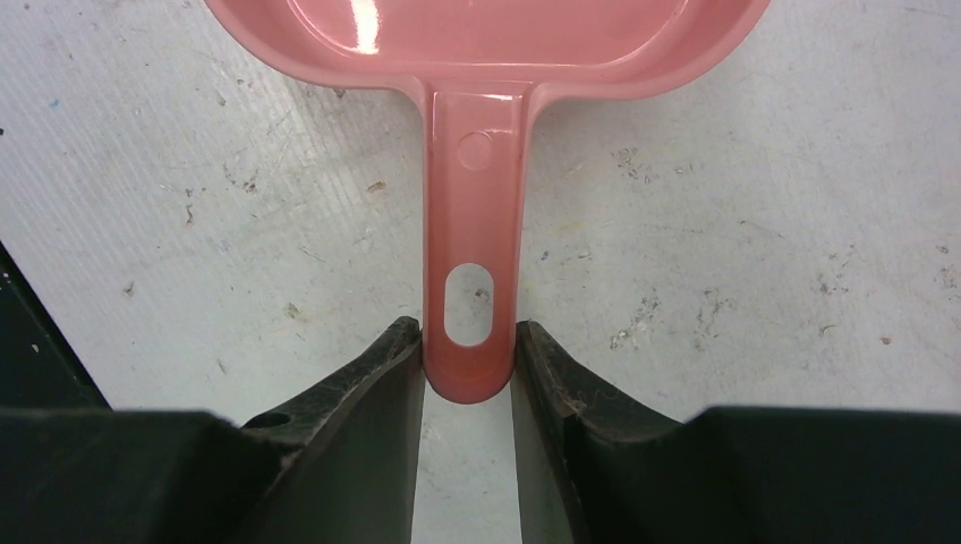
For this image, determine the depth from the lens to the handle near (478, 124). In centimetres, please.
11.6cm.
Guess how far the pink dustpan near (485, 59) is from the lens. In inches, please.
5.3in.
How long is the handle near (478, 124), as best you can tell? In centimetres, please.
8.3cm.
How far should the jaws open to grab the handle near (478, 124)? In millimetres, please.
24mm.
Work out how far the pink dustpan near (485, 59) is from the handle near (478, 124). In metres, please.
0.029m.
